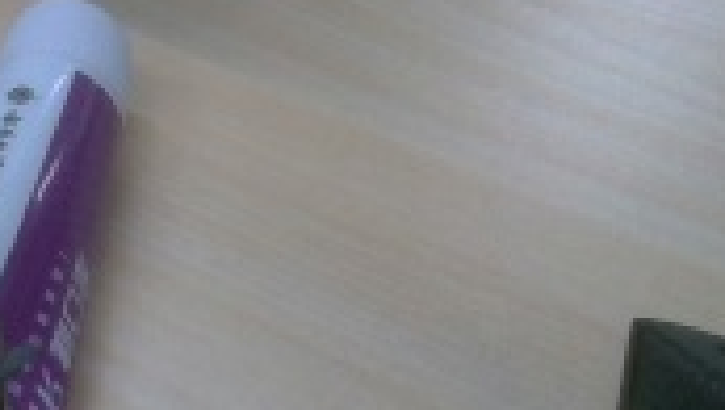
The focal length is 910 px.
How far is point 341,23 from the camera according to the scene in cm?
23.1

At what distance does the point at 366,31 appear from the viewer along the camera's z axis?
230 mm

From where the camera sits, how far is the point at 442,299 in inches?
6.97

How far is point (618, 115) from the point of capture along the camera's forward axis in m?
0.22

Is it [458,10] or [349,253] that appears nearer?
[349,253]

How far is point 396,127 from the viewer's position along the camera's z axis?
0.21 meters

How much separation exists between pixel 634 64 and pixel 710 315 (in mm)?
71

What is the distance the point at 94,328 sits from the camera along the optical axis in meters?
0.17

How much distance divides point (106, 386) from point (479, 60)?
0.12 meters

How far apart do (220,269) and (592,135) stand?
0.289ft

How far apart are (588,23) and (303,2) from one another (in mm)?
69

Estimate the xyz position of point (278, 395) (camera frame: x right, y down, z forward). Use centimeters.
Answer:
(-1.5, 3.4, 15.9)

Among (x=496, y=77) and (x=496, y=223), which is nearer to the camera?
(x=496, y=223)

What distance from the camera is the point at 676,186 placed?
20.2 cm

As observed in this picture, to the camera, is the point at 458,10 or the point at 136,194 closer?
the point at 136,194

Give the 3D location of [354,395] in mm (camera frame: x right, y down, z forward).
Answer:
(-2, 34, 160)

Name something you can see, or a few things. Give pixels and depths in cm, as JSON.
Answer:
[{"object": "glossy white-and-purple tube", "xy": [23, 228], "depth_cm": 14.3}]

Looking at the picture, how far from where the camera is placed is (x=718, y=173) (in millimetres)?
205
